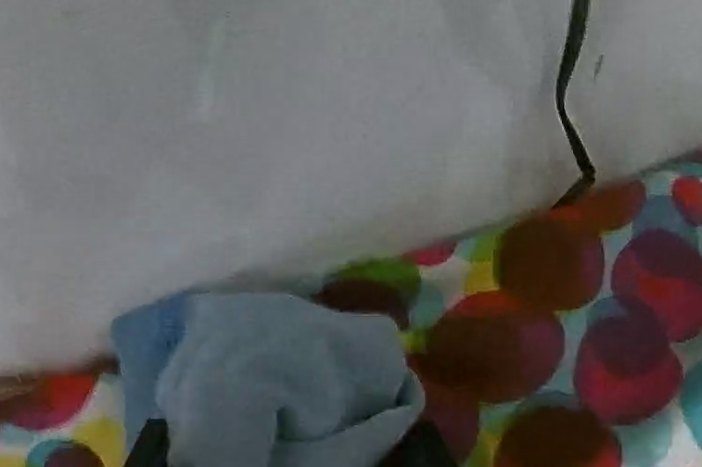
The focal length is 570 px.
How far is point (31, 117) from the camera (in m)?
0.085
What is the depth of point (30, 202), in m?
0.099
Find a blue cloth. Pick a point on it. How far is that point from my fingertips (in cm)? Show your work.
Where the fingertips would meet: pixel (287, 428), depth: about 13.1 cm
Blue cloth: pixel (280, 396), depth: about 10.6 cm
Forward = object depth - fingertip depth = 10.6 - 13.1 = -2.5 cm
Right of the fingertips: about -0.1 cm
Down from the fingertips: about -1.3 cm
Total distance = sqrt(forward^2 + right^2 + down^2) = sqrt((-2.5)^2 + (-0.1)^2 + (-1.3)^2) = 2.8 cm
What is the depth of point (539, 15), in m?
0.092
